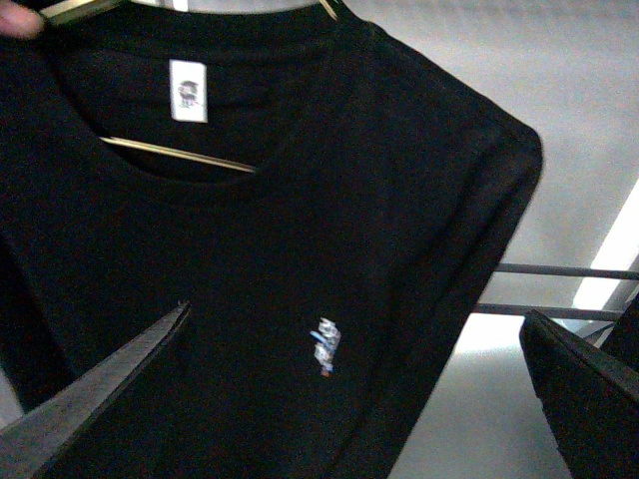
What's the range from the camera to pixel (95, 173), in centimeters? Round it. about 22 cm
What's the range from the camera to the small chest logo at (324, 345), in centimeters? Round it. about 28 cm
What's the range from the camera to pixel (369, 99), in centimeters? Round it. about 21 cm
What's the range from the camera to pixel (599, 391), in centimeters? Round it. about 8 cm
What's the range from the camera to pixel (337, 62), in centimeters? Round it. about 21 cm
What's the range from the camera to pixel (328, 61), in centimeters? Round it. about 21 cm
